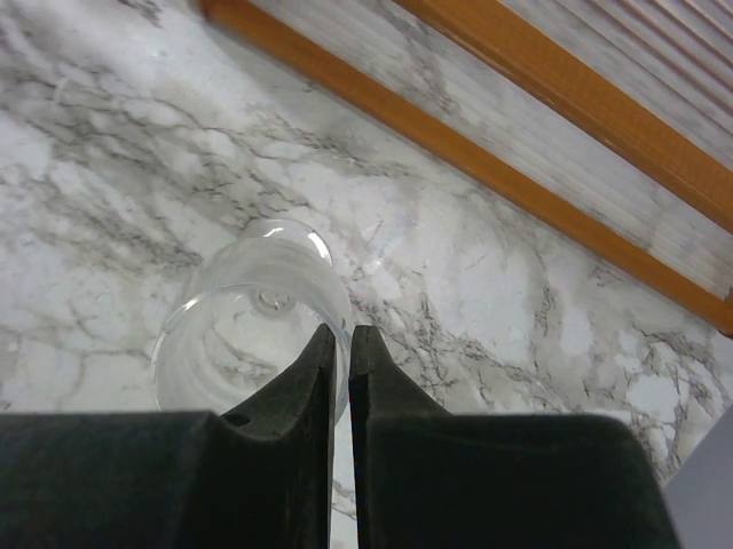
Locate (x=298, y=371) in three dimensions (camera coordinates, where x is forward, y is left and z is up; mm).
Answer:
(101, 16, -21)

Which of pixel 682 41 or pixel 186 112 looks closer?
pixel 186 112

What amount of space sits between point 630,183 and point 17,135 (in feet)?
1.455

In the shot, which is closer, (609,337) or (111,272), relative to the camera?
(111,272)

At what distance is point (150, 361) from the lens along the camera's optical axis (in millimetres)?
314

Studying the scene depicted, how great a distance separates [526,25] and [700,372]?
37.7cm

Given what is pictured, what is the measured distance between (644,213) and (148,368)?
1.323 feet

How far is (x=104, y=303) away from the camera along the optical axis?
0.304 metres

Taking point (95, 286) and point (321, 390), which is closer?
point (321, 390)

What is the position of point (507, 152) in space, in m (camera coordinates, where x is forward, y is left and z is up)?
(0.342, -0.106, 0.094)

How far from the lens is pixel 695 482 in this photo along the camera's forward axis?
411 mm

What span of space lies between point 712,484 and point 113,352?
523 mm

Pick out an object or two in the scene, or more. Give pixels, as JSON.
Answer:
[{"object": "clear wine glass", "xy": [251, 327]}]

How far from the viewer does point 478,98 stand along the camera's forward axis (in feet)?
1.093

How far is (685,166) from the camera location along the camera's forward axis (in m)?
0.190

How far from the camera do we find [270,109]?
1.012 feet

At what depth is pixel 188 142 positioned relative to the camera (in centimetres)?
30.1

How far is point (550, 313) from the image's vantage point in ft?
1.199
